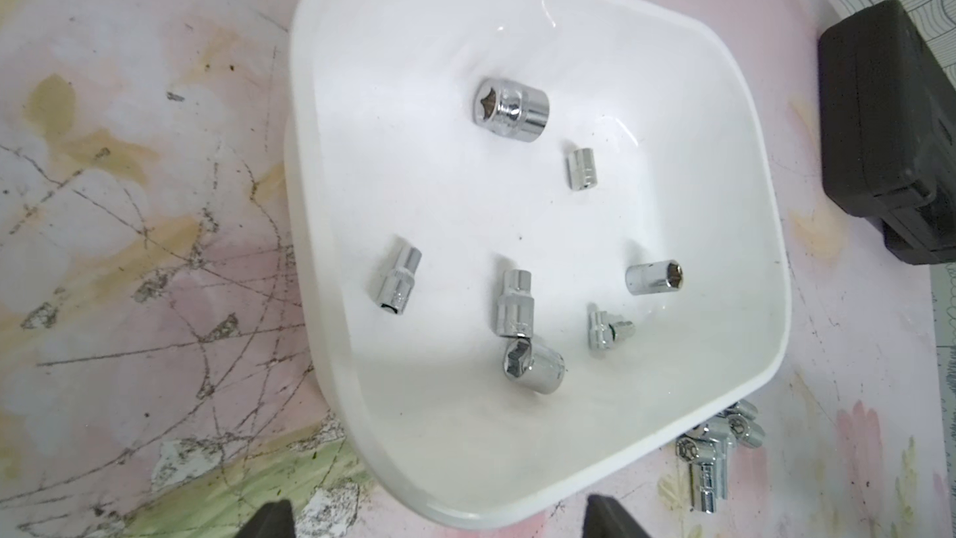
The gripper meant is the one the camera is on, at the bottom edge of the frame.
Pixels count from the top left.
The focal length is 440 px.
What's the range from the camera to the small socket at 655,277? About 0.251 m.
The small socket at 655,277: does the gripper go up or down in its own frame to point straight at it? Down.
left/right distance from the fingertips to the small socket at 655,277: Right: 0.123 m.
